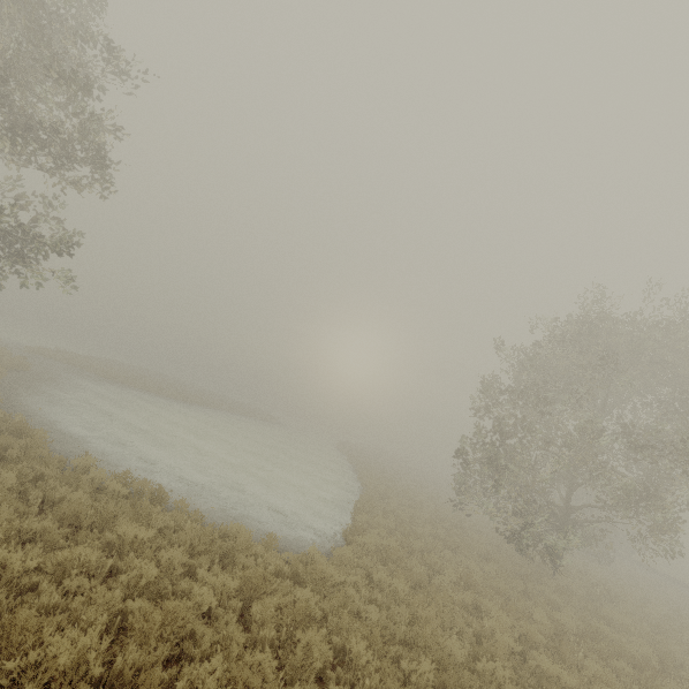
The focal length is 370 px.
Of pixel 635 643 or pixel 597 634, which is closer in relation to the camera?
pixel 597 634

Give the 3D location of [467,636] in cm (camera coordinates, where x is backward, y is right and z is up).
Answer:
(-819, 273, -654)

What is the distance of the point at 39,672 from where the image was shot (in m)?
3.85

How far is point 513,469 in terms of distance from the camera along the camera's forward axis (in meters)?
17.0

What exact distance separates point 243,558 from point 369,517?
8.50 metres

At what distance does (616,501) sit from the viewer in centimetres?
1563

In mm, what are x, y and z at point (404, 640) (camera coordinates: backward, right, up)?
(-7218, 1185, -5857)

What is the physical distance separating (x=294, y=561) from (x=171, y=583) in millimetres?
2851

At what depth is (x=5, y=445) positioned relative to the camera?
893 cm

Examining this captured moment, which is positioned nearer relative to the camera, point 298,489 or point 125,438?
point 125,438

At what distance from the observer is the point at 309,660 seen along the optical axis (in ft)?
17.7

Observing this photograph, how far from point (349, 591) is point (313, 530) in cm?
494

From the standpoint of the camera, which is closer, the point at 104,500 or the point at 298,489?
the point at 104,500

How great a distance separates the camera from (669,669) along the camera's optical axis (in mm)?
10532

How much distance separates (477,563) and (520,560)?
4230mm

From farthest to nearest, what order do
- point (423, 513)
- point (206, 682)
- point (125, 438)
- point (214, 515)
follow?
point (423, 513) → point (125, 438) → point (214, 515) → point (206, 682)

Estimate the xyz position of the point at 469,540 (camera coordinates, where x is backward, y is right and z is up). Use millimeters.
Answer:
(-18541, 6268, -9930)

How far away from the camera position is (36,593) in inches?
197

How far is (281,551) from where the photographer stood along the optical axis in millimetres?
9979

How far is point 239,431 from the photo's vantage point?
3062cm

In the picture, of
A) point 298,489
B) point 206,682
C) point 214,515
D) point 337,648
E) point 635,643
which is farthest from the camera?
point 298,489
